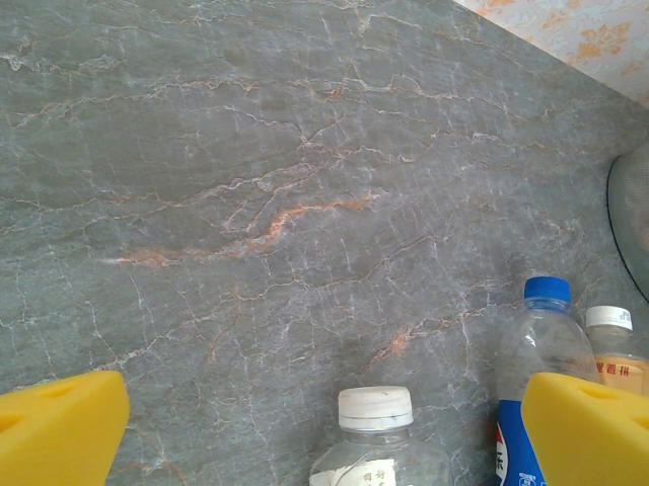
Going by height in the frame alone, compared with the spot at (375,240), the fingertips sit lower.
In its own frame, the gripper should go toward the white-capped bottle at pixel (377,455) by 3 centimetres right and 11 centimetres down.
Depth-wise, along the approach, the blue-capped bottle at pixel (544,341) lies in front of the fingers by 14 centimetres.
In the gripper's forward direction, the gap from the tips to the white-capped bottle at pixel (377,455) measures 6 centimetres.
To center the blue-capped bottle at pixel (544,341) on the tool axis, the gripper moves 15 centimetres right and 10 centimetres down.
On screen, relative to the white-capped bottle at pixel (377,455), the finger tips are higher.
